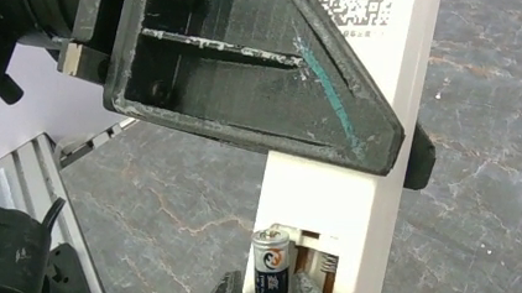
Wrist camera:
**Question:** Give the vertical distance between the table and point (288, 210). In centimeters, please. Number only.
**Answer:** 27.1

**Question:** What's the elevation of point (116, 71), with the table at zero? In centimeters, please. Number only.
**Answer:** 30.4

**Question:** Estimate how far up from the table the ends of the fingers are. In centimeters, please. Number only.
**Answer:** 26.0

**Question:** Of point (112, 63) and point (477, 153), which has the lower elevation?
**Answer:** point (477, 153)

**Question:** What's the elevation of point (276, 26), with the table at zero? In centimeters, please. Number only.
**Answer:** 30.4

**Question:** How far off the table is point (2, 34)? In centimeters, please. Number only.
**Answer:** 28.5

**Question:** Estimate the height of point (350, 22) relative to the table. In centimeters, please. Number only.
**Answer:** 30.1

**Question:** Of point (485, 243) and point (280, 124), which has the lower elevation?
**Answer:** point (485, 243)

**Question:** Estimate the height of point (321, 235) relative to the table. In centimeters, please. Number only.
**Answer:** 26.9

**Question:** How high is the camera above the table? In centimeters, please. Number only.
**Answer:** 38.4

